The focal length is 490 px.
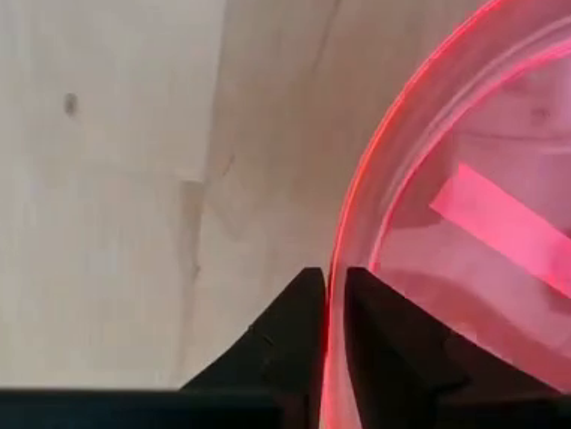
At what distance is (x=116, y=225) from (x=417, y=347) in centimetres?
9.0

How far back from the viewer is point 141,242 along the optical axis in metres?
0.132

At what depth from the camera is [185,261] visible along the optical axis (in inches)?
5.25

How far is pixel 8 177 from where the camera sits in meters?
0.127

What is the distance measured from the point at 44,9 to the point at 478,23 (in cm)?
10.0

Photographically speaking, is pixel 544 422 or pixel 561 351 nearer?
pixel 544 422

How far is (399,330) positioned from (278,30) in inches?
2.89

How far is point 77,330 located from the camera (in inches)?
5.62

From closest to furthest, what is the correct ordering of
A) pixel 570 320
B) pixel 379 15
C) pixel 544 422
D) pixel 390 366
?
1. pixel 544 422
2. pixel 390 366
3. pixel 379 15
4. pixel 570 320

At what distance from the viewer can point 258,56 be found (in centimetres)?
11.4

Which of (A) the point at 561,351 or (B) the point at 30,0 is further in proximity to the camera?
(A) the point at 561,351

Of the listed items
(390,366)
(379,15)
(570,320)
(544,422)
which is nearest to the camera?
(544,422)

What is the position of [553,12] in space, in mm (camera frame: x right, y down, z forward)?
(60, -45, 108)

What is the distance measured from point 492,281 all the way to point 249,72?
0.271 ft

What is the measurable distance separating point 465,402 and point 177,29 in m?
0.098

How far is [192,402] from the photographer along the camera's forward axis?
34mm

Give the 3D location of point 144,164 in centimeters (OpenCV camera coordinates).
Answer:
(-3.6, -1.3, 12.4)

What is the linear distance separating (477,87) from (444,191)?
2.6 cm

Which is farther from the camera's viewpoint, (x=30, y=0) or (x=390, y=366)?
(x=30, y=0)

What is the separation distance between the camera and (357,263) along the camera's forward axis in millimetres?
129

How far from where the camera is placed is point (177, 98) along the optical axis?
118mm

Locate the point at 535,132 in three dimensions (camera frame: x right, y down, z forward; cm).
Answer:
(6.1, -2.0, 11.7)

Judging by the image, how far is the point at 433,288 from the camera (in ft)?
0.425
